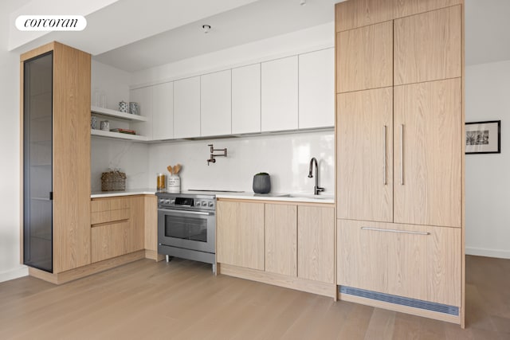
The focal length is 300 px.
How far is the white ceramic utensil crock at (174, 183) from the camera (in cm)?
406.6
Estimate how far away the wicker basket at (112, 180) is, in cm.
389.2
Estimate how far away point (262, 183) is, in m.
3.340
